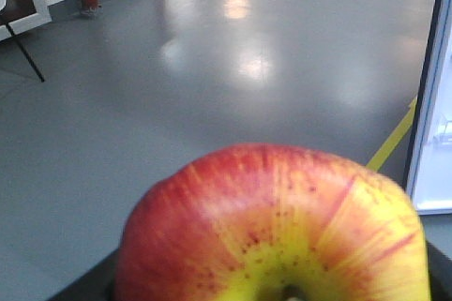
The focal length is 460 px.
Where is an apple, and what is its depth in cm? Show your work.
Position in the image: (271, 263)
Endpoints: (116, 266), (427, 266)
Span in pixels = 427 − 116 = 311 px
Real span ≈ 6.0 cm
Distance from the camera = focal length × real span / span in pixels = 460 × 6.0 / 311 = 8.9 cm
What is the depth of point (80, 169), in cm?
200.9
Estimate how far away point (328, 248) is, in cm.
8.7
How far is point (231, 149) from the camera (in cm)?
9.9
